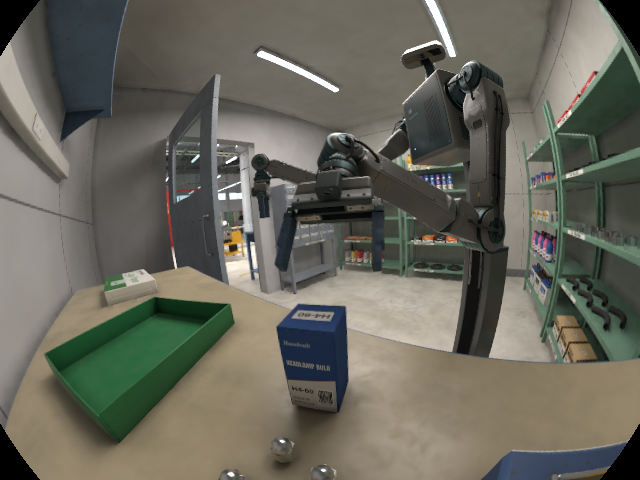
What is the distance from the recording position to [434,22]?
3.358 ft

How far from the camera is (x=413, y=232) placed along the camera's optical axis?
11.195 feet

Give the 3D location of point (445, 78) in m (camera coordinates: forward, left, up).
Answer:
(0.467, -0.377, 0.485)

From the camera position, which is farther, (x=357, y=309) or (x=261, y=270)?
(x=261, y=270)

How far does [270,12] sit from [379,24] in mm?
908

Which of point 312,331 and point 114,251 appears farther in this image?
point 114,251

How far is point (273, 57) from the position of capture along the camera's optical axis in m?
1.588

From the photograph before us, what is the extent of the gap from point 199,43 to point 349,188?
85.09 inches

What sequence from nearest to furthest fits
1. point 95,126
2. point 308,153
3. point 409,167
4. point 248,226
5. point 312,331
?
point 312,331 < point 95,126 < point 409,167 < point 308,153 < point 248,226

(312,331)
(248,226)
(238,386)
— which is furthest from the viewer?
(248,226)

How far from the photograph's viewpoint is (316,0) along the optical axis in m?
0.945

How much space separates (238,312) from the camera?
50.9 centimetres

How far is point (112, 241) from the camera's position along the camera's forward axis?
1482mm

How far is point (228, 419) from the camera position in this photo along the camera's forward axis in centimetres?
18.9

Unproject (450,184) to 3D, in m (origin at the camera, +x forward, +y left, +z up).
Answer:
(2.585, -1.764, 0.750)

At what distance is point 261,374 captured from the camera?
0.926ft

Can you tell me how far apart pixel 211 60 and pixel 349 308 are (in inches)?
118.07

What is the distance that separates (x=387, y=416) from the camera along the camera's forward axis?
188 millimetres

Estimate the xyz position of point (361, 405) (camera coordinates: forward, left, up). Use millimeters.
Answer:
(212, -50, -199)

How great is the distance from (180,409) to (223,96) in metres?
3.083

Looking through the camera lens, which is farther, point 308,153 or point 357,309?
point 308,153

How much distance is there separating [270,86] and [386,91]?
1.542 m

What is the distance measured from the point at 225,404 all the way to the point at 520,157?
149.70 inches
